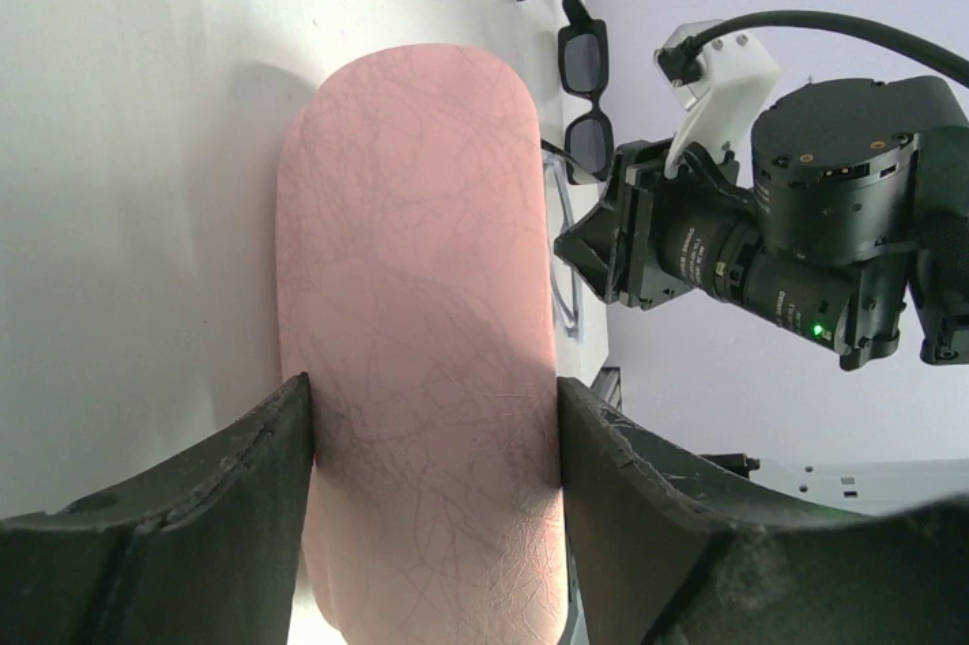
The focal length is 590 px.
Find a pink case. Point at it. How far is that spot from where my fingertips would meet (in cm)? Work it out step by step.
Where the fingertips would meet: pixel (437, 392), depth ≈ 14.9 cm
Pink case: pixel (410, 185), depth ≈ 13.2 cm
Ahead = object depth - fingertip depth = 13.2 - 14.9 = -1.7 cm
Right of the fingertips ≈ -0.6 cm
Down from the fingertips ≈ -4.8 cm
Total distance = √(ahead² + right² + down²) = √((-1.7)² + (-0.6)² + (-4.8)²) = 5.1 cm
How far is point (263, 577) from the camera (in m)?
0.102
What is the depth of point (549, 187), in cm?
49.5
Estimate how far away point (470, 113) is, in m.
0.135
